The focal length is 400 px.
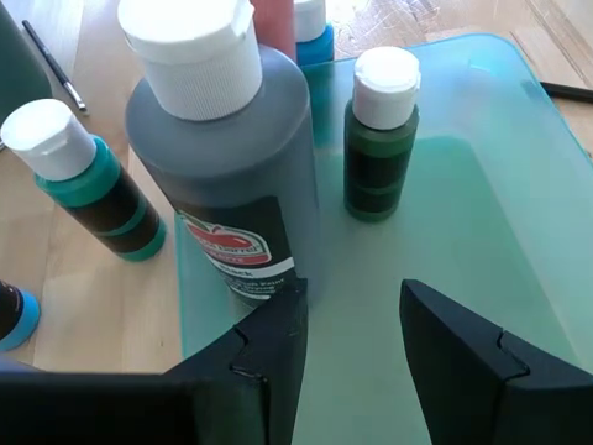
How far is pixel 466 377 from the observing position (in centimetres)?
6.6

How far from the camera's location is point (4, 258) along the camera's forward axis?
24.9 centimetres

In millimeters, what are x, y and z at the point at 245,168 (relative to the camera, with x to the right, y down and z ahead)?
(-13, -14, 102)

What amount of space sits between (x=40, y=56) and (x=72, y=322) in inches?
9.51

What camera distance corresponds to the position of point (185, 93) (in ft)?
0.292

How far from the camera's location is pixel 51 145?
0.522 feet

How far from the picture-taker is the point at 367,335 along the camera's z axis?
0.677 ft

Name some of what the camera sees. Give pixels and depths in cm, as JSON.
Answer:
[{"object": "grey bottle", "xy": [226, 161], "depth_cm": 9.9}, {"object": "small dark green bottle", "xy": [381, 136], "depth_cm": 17.5}]

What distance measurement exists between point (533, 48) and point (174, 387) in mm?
359

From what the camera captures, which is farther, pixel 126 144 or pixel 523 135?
pixel 126 144

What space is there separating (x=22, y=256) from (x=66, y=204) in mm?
93

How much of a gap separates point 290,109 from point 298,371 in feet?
0.211

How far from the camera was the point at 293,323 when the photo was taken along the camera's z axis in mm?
79

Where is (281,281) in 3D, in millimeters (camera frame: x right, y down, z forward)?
(-6, 24, 167)

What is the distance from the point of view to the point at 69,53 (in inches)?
13.38

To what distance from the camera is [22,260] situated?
24.7 cm

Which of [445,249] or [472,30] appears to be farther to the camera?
[472,30]

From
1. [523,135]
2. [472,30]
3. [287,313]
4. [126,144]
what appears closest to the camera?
[287,313]
